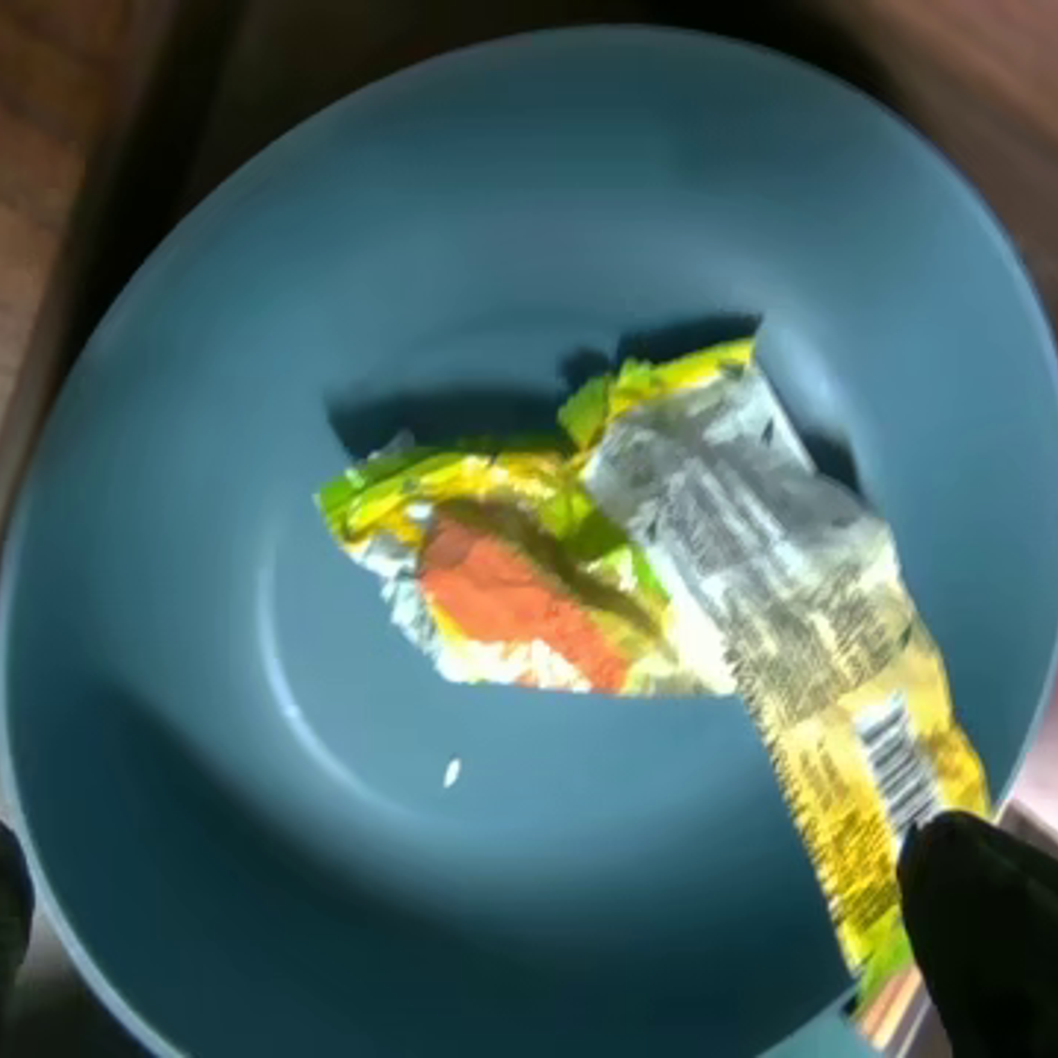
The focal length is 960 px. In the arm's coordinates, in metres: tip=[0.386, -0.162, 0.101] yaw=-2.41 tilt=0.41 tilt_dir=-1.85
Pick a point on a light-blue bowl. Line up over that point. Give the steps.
Light-blue bowl: pixel (583, 189)
Going straight down, the gripper lands at: (283, 578)
Offset right in the picture ≈ 0.056 m
Offset up in the picture ≈ 0.075 m
Picture right, in the arm's axes = (cos(yaw), sin(yaw)) = (cos(-2.41), sin(-2.41)) = (-0.744, -0.668)
Picture up, in the arm's axes = (-sin(yaw), cos(yaw)) = (0.668, -0.744)
Move = offset right × picture right + offset up × picture up = 0.056 × (-0.744, -0.668) + 0.075 × (0.668, -0.744) = (0.008, -0.093) m
Target = tip + move = (0.386, -0.162) + (0.008, -0.093) = (0.394, -0.255) m
Distance to move = √(0.008² + (-0.093)²) = 0.093 m
Lined up already (within 0.02 m)? 0.093 ≥ 0.02, so no
